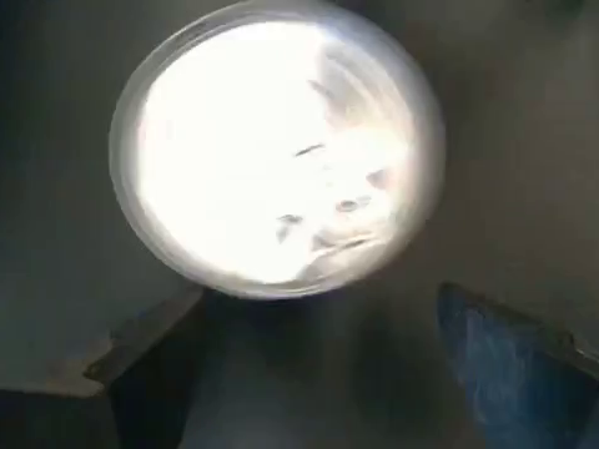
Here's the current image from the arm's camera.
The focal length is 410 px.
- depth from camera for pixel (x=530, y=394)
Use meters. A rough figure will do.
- I'd estimate 0.07 m.
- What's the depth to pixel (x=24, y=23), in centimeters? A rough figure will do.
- I'd estimate 14 cm.
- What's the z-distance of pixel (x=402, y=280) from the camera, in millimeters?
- About 137 mm from the camera.
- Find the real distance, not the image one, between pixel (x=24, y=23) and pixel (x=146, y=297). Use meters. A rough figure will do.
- Roughly 0.11 m in a straight line.
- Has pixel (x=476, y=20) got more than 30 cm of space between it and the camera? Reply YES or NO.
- NO
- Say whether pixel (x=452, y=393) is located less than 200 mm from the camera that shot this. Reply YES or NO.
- YES
